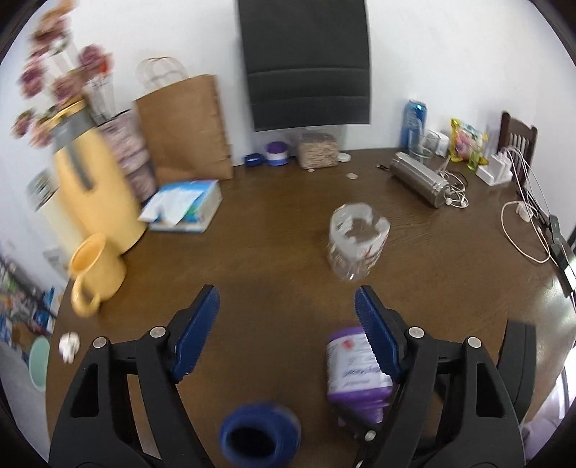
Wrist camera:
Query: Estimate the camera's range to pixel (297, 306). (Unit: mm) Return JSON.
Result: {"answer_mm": 277}
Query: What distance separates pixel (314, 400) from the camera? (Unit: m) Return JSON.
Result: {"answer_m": 0.188}
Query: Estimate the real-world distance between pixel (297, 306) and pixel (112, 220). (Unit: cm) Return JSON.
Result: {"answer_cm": 36.2}
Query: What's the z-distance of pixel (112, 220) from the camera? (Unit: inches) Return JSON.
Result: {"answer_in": 12.6}
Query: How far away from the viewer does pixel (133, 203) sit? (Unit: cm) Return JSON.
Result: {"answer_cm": 37.1}
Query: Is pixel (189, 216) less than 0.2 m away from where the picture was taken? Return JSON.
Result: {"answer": false}
